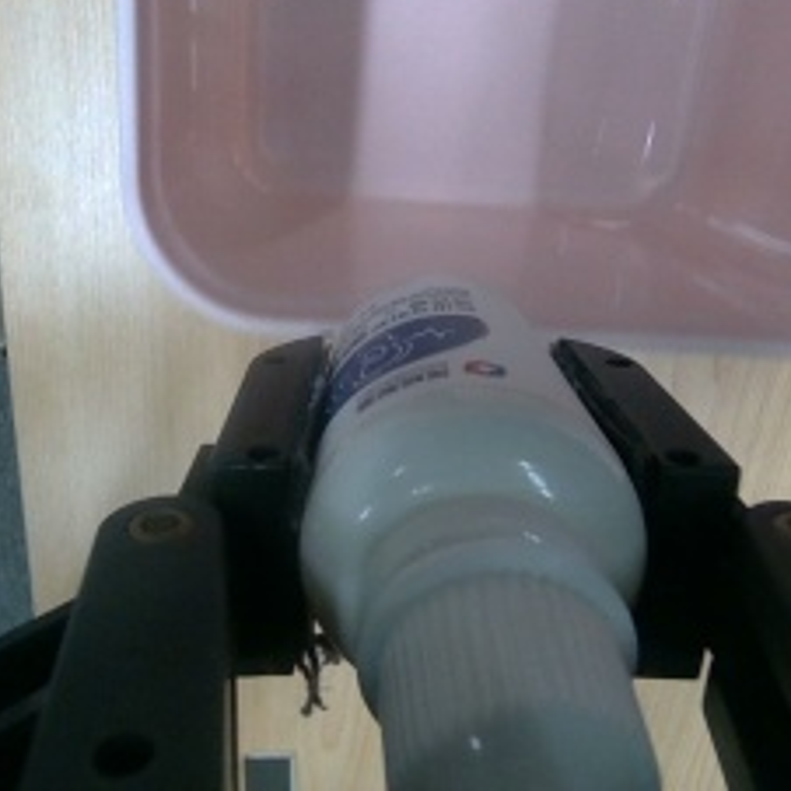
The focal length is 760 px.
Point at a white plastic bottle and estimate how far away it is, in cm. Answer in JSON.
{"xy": [474, 544], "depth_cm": 6.2}
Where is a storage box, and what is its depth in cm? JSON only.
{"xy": [726, 148], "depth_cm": 23.6}
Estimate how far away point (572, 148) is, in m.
0.246
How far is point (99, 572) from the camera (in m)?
0.065
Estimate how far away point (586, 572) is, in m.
0.063
